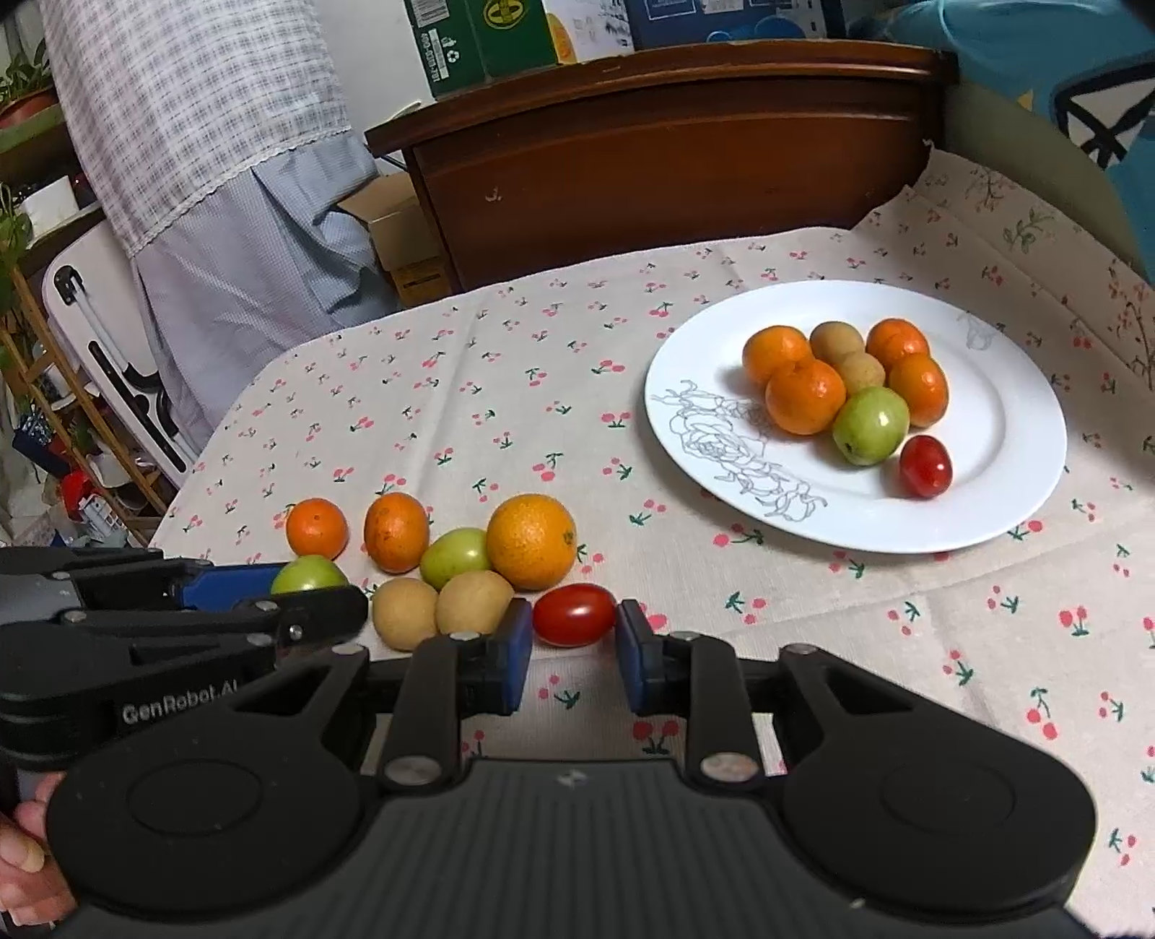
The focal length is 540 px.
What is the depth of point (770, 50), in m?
0.271
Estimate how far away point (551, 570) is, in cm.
18.0
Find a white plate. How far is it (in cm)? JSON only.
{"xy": [1004, 432], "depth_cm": 17.8}
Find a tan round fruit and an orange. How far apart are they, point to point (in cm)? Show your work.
Tan round fruit: pixel (403, 601), depth: about 17.9 cm
Orange: pixel (531, 536), depth: about 17.8 cm
Gap across the image: about 5.1 cm
Depth gap = 17.9 - 17.8 = 0.1 cm
Distance = sqrt(gap across the image^2 + depth gap^2) = sqrt(5.1^2 + 0.1^2) = 5.1 cm
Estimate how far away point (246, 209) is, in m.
0.489
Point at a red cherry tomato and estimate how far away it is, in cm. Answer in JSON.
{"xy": [924, 461], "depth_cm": 16.3}
